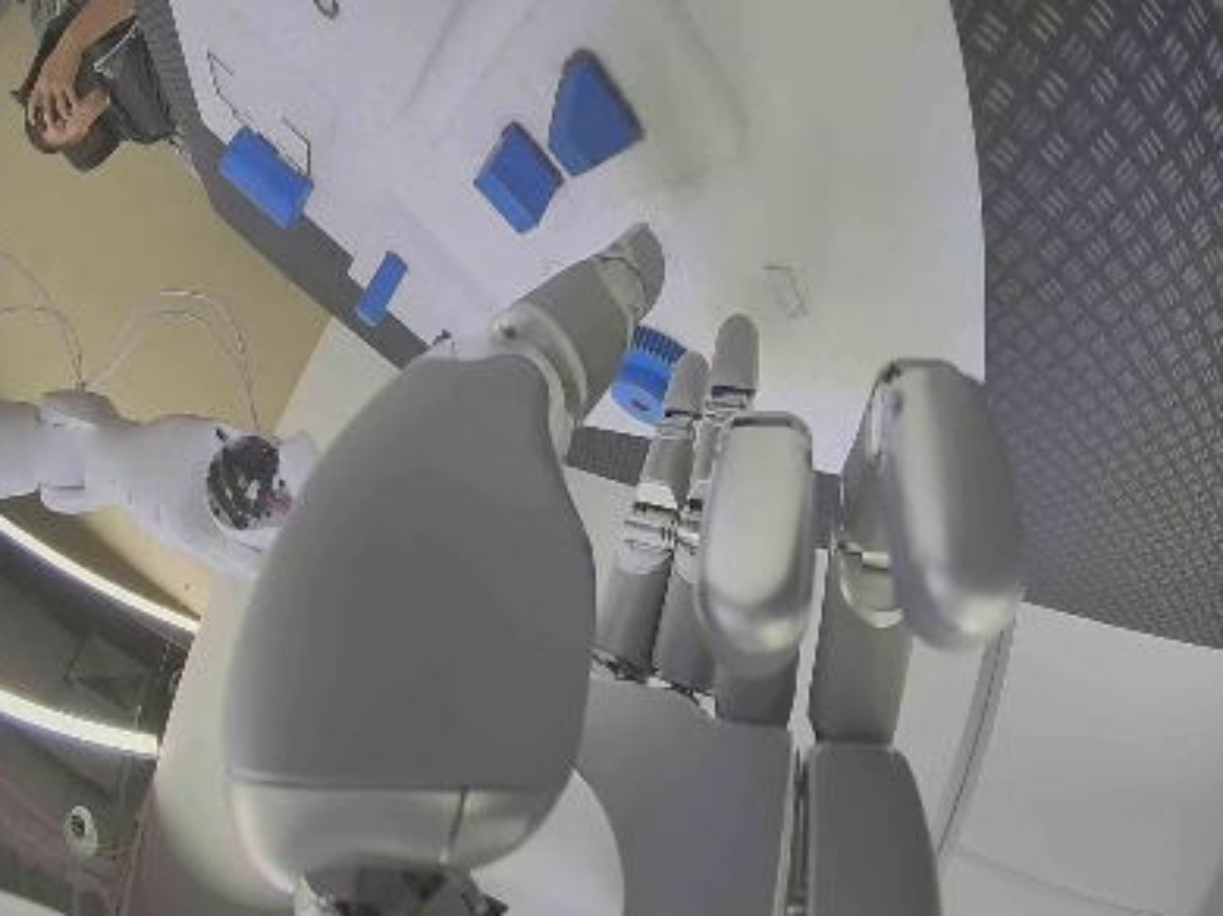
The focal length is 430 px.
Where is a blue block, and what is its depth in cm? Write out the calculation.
Pixel: (594, 123)
Endpoints: (559, 83), (610, 158)
Size in pixels = √((610 - 559)² + (158 - 83)²) = 91 px
Real size ≈ 2.0 cm
Depth = focal length · real size / size in pixels = 430 · 2.0 / 91 = 9.5 cm
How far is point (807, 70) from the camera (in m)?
0.069
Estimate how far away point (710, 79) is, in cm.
8.2
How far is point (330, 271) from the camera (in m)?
0.435
